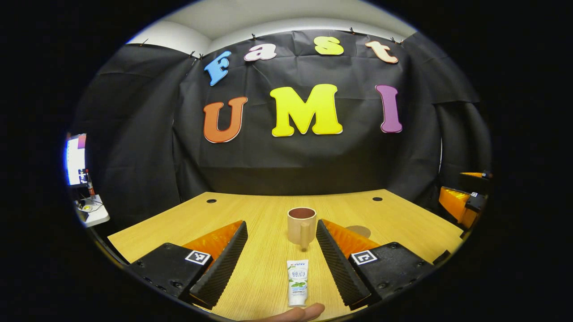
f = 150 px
[INFO] depth of the cup at pixel (301,225): 30.6 centimetres
[INFO] direct distance the coaster at pixel (361,231)–the spot at pixel (200,146): 92.0 centimetres
[INFO] the spot at pixel (215,205) camera depth: 57.4 centimetres
[INFO] camera depth of the coaster at pixel (361,231): 34.8 centimetres
[INFO] the spot at pixel (194,226) distance to camera: 38.0 centimetres
[INFO] line length the spot at pixel (194,226) to the cup at pixel (301,225): 36.6 centimetres
[INFO] the spot at pixel (261,203) observed depth: 62.2 centimetres
[INFO] dist the spot at pixel (322,88) to the spot at pixel (261,203): 70.1 centimetres
